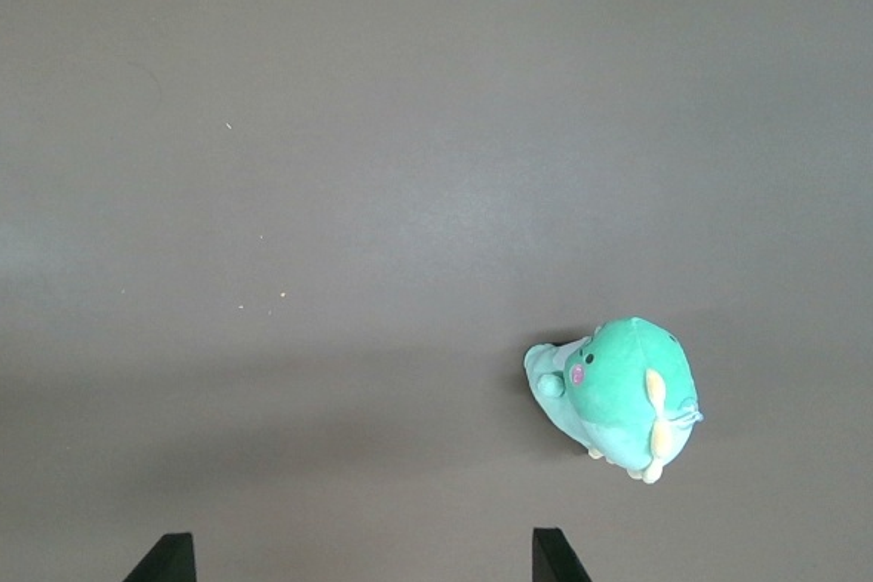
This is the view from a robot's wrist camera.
* **the dinosaur seen at (617,396) distance from lens (inches):** 16.9
